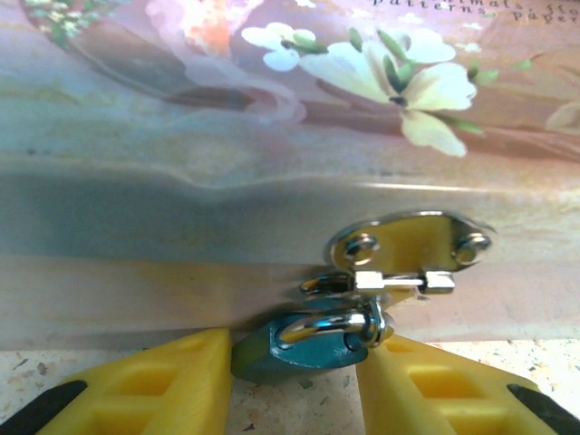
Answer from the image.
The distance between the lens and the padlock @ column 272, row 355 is 8.0 cm.
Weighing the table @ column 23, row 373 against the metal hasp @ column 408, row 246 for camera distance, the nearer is the metal hasp.
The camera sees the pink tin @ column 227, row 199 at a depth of 4.8 cm.
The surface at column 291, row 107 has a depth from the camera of 5.0 cm.
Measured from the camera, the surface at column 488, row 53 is 6.0 cm away.
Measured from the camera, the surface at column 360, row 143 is 4.9 cm away.
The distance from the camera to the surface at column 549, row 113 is 5.6 cm.
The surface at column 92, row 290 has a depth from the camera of 7.3 cm.
